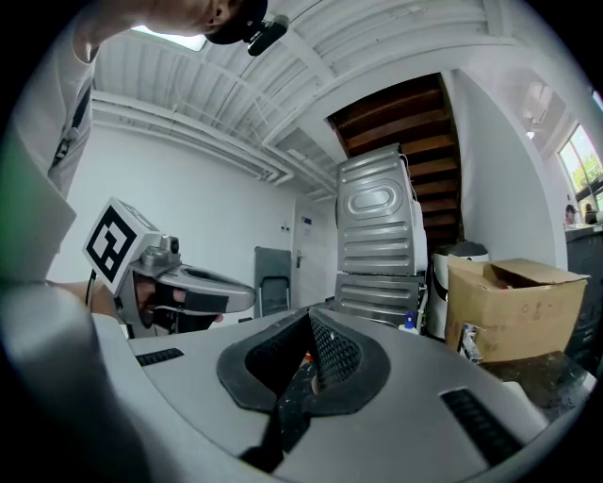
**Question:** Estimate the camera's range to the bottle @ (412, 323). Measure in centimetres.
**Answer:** 36.8

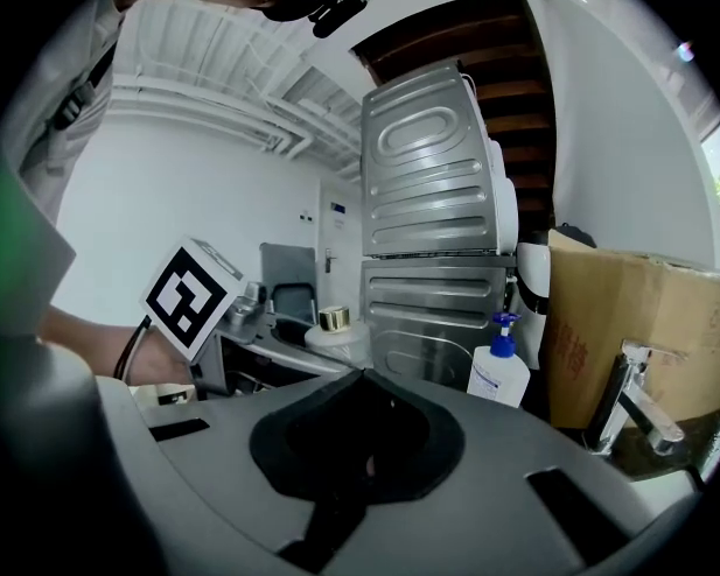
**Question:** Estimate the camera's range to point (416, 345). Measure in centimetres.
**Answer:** 56.1

